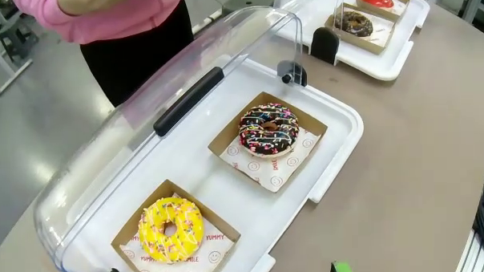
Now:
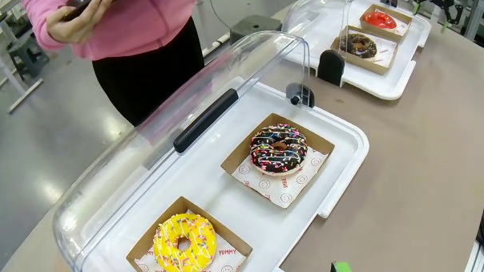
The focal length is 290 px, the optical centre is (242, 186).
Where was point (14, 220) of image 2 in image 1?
[4, 203]
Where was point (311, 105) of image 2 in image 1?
[303, 84]
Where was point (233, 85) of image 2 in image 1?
[219, 63]
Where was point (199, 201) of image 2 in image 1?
[185, 184]
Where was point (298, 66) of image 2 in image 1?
[290, 43]
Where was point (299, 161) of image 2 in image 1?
[290, 143]
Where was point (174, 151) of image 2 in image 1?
[155, 133]
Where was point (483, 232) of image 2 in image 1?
[479, 219]
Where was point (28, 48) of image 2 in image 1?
[17, 29]
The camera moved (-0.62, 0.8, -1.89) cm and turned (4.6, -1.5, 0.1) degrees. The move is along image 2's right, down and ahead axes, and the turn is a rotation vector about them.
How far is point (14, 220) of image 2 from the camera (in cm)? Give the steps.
Match in image 1: (4, 203)
Lens distortion: too large to triangulate
Depth ~ 162.3 cm
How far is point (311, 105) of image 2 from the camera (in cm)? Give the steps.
Match in image 1: (303, 84)
Lens distortion: too large to triangulate
Depth ~ 49.7 cm
